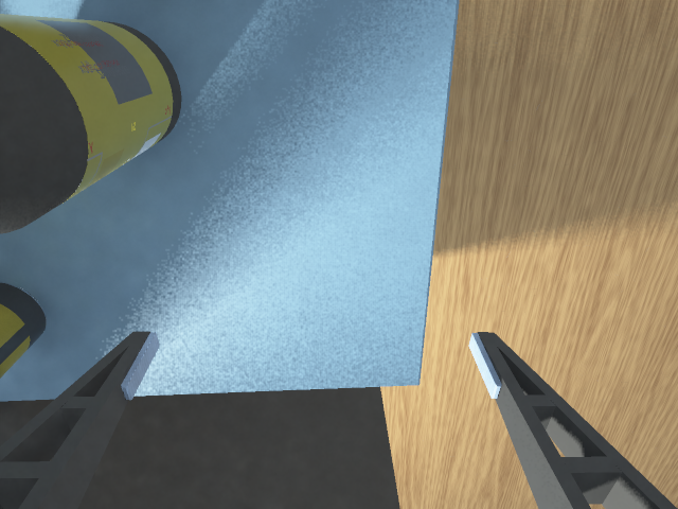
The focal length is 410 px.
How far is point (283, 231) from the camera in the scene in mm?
268

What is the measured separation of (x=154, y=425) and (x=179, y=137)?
58.0 cm

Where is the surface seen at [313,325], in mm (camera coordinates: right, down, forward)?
(-19, 53, 304)

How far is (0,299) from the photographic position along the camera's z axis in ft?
0.859

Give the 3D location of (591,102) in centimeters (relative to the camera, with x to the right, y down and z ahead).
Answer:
(58.6, -35.2, 94.3)

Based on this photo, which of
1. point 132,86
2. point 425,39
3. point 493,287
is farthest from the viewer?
point 493,287

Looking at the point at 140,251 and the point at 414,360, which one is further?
the point at 414,360

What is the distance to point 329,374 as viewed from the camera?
32.9 centimetres

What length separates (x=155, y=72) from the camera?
19.5 centimetres

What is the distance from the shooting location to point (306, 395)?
707 mm

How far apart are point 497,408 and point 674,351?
587 mm

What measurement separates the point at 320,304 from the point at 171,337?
4.57 inches

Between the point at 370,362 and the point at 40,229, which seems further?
the point at 370,362

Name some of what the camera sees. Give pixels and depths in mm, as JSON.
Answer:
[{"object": "bottle", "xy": [75, 108], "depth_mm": 131}]

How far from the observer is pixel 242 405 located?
689 millimetres

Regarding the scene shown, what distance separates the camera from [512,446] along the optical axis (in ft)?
4.971

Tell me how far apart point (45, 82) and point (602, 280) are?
1362 mm

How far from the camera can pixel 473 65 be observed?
0.897 meters
